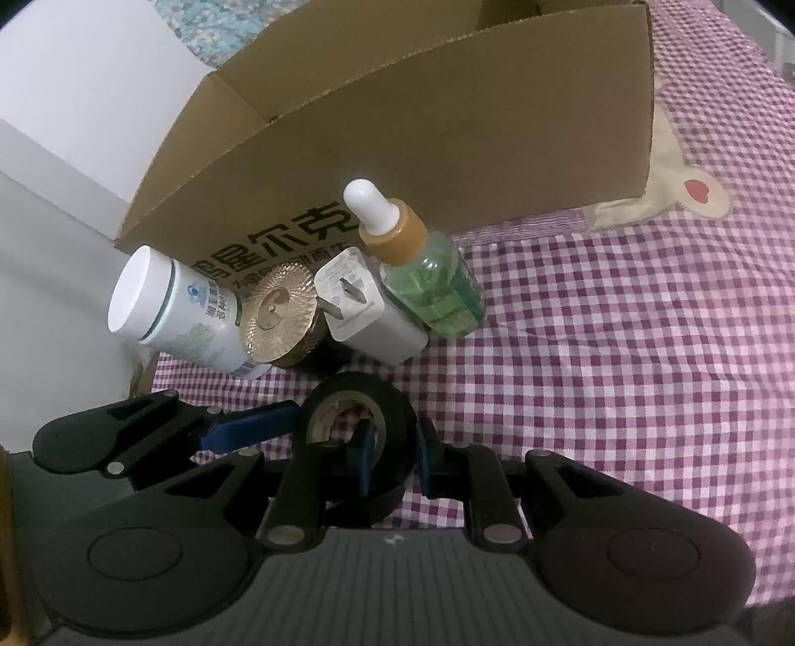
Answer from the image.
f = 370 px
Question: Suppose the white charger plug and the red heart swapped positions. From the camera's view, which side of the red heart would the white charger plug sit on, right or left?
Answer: right

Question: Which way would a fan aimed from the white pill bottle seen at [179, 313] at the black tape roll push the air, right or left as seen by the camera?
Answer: right

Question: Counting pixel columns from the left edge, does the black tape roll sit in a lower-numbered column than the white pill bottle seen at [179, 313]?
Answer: no

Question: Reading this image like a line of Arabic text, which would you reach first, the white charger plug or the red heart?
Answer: the red heart

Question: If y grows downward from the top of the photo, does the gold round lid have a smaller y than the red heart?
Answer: no

